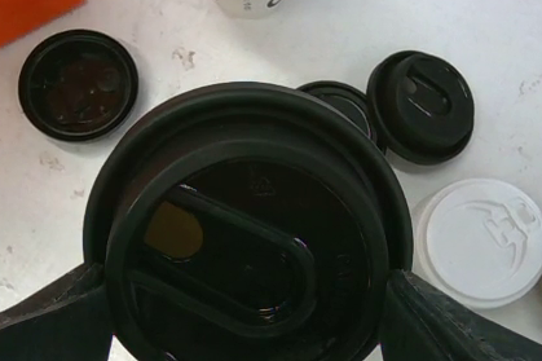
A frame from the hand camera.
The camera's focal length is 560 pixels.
Prompt: If this photo were printed on thin paper and viewed from the front, which side would the black lid near <79, 73> be on, left or right?
Response: left

Prompt: If the black lid near <79, 73> shifted slightly left in the frame, would the horizontal distance between the black lid near <79, 73> and the white lid near <483, 233> shrink?
Response: no

Prompt: Taking the top-left corner as the origin, which would have the minimum y pixel coordinate, the white lid near <483, 233> or the black lid near <79, 73>?
Response: the black lid

